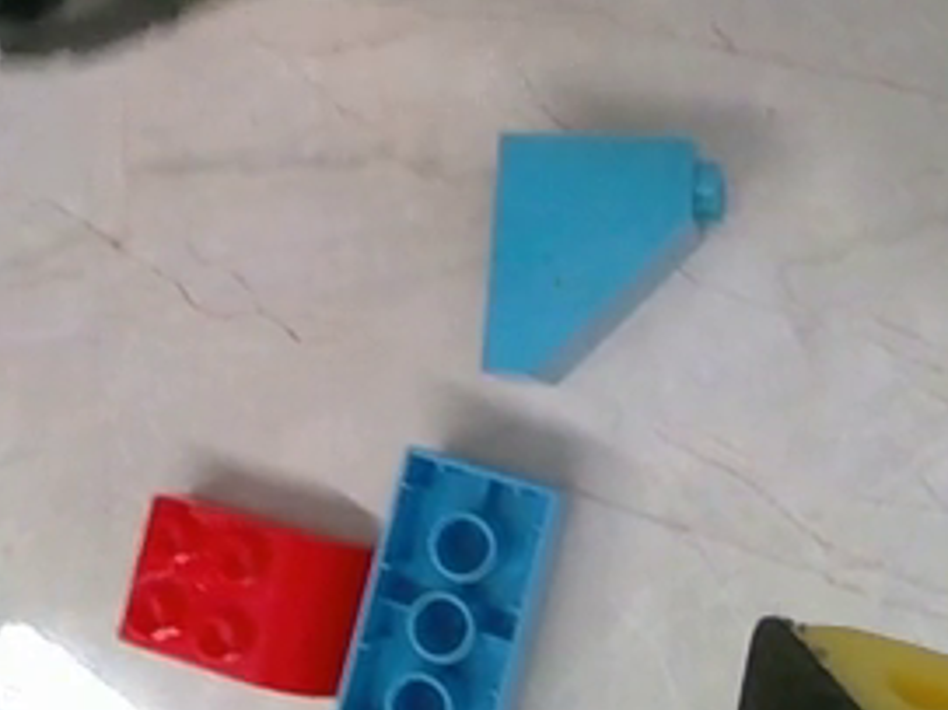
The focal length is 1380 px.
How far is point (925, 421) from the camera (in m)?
0.268
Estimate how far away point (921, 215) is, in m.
0.276
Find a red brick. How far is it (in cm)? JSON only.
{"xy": [250, 589], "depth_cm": 28.4}
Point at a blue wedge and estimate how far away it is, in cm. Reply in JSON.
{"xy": [585, 239], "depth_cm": 26.5}
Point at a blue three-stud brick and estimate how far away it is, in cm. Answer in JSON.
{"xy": [446, 627], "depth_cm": 27.1}
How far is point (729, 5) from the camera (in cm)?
29.6
